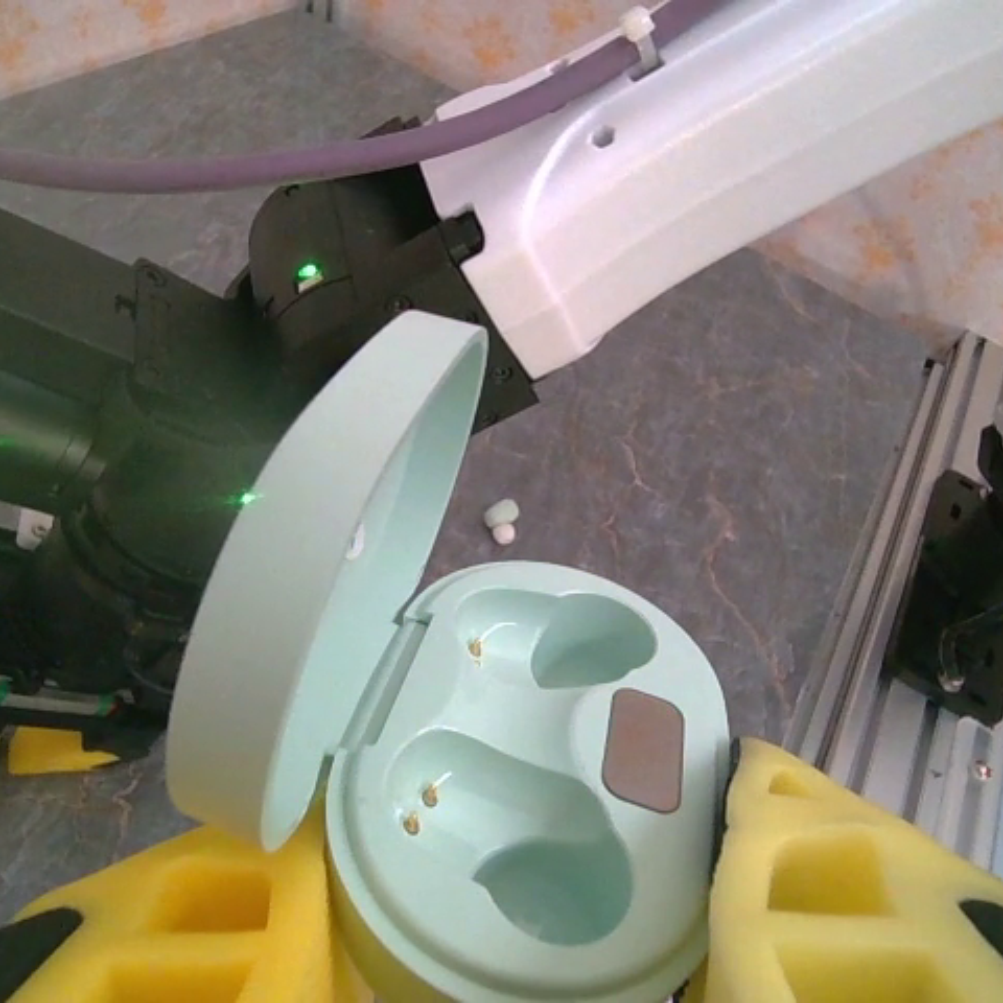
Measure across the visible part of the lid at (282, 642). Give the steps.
True size ≈ 5.1 cm
Edges: (200, 817), (437, 319)
Size in the image = sqrt((437 - 200)^2 + (817 - 319)^2) = 552 px
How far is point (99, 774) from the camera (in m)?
0.343
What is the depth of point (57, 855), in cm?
32.1
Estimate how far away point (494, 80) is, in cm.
82.9
